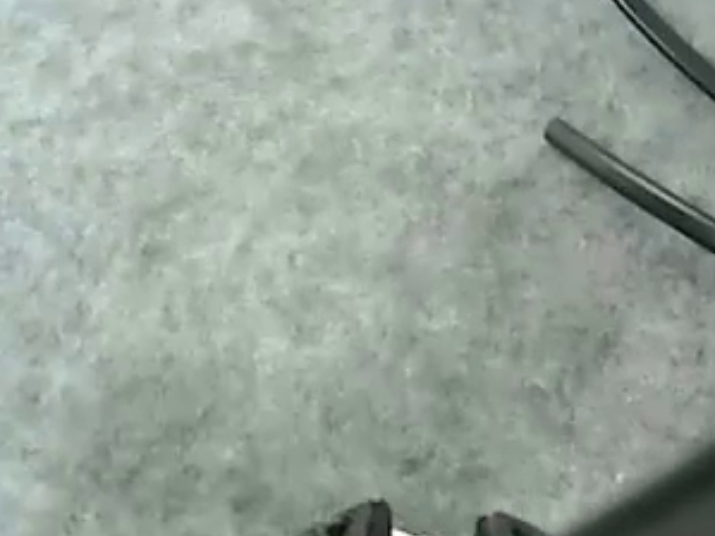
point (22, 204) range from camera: 28 cm
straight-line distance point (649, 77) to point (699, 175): 3 cm
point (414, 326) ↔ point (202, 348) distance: 5 cm
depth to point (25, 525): 23 cm
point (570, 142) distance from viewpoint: 22 cm
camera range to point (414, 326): 22 cm
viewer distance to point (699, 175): 21 cm
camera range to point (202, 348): 23 cm
